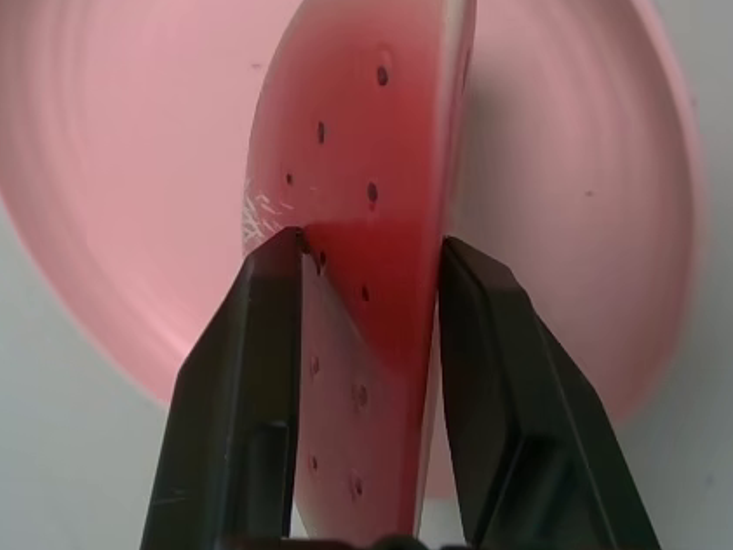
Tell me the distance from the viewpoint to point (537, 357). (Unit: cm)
around 9 cm
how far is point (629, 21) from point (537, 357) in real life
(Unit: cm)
around 8 cm
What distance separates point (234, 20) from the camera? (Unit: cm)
around 16 cm
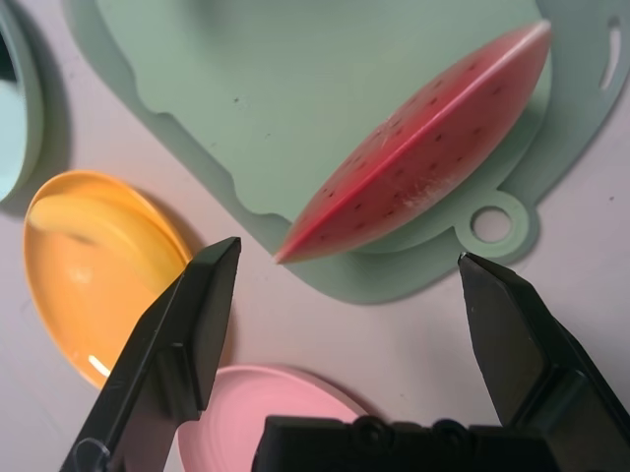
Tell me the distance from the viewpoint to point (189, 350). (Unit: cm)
around 8 cm
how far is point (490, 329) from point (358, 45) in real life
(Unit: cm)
around 16 cm
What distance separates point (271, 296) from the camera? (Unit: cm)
around 27 cm
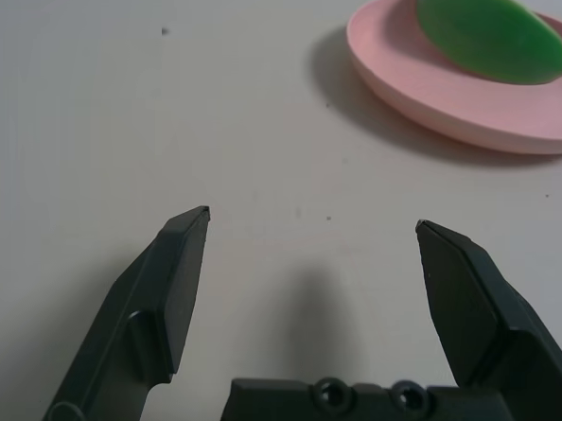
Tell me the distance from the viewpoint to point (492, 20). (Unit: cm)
around 24 cm
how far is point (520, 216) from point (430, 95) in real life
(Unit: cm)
around 10 cm
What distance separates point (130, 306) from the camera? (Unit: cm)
around 8 cm
